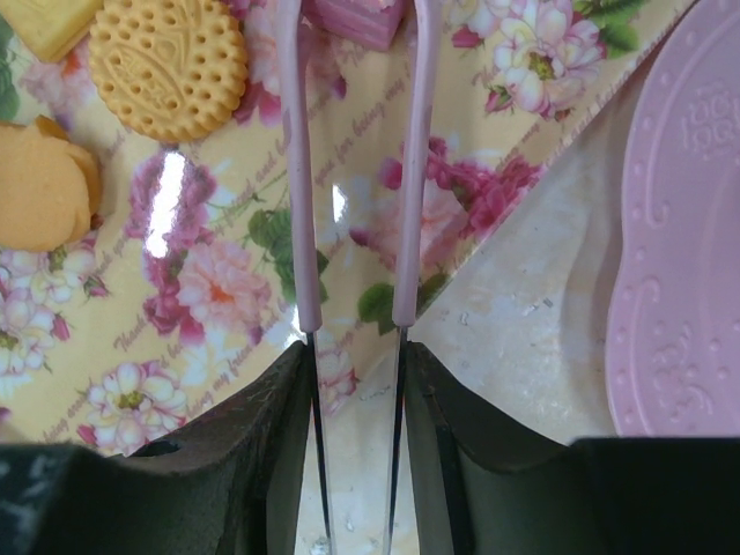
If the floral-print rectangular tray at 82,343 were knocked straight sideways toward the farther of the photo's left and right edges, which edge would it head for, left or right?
right
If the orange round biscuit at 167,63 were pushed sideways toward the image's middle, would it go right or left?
right
